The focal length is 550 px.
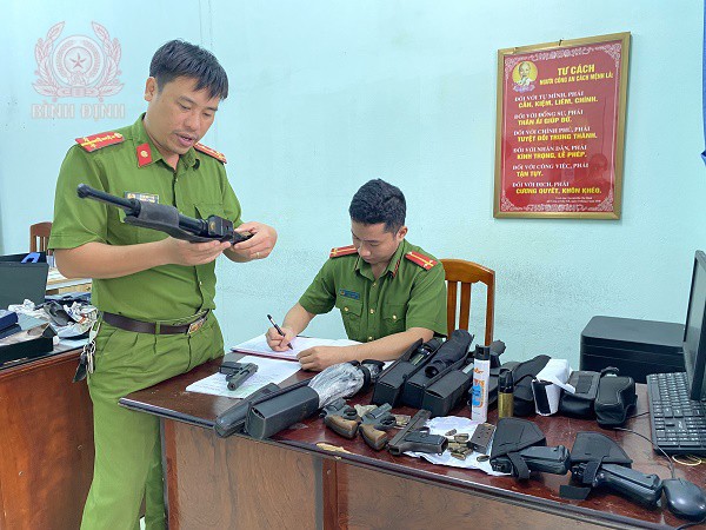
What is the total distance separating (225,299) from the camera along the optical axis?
3.48 metres

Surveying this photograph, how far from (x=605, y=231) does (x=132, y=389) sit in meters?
1.91

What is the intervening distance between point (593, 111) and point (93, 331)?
2.01 metres

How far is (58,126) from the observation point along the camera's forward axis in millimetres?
4004

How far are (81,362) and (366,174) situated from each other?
1777 mm

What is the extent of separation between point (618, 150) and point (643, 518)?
1.72 m

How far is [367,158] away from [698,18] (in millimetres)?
1486

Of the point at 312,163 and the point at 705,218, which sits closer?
the point at 705,218

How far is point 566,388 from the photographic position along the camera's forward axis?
4.08ft

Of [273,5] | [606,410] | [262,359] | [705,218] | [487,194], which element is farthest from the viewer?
[273,5]

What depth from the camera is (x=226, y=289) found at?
3471 mm

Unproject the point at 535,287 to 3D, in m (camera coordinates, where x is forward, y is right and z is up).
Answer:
(2.49, 0.82, -0.10)

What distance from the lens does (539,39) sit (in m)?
2.33

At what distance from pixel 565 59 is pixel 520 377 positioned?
60.4 inches

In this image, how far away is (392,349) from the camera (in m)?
1.66

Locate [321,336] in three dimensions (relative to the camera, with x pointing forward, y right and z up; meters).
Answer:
(3.12, -0.18, -0.40)

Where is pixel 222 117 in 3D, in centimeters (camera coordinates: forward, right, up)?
(327, -77, 87)

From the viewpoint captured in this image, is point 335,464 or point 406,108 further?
point 406,108

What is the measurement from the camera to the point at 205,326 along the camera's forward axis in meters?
1.58

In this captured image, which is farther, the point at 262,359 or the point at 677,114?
the point at 677,114

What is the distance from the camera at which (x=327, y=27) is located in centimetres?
286

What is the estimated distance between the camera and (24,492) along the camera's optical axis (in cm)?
163

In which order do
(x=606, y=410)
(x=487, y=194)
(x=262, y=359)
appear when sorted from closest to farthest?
(x=606, y=410) < (x=262, y=359) < (x=487, y=194)
